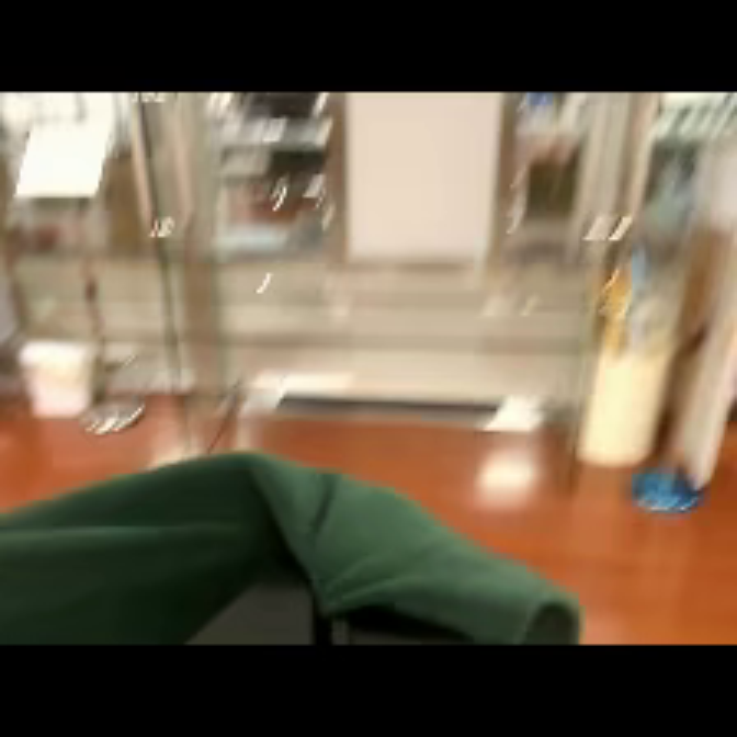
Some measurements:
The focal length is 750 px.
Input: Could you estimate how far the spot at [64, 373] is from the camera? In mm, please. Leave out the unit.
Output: 1593
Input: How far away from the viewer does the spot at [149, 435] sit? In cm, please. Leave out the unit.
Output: 145.9
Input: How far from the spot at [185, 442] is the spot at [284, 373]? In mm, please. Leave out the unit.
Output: 343
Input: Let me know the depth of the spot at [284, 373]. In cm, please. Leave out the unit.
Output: 169.3
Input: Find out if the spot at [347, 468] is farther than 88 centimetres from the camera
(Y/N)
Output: Y
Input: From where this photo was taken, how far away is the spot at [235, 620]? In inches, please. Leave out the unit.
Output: 5.5
